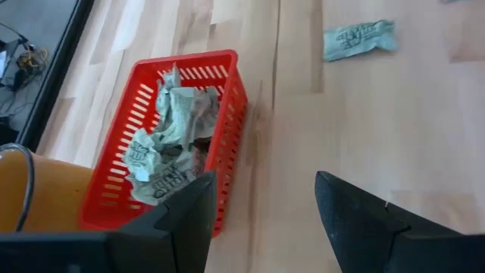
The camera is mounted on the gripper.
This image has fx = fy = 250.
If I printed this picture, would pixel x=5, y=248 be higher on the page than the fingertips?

No.

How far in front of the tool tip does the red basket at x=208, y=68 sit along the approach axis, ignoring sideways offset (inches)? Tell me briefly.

Around 4.7 inches to go.

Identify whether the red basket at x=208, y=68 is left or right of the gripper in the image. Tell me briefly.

I'd say left.

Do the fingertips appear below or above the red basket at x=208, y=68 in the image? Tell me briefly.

In the image, the fingertips are below the red basket at x=208, y=68.

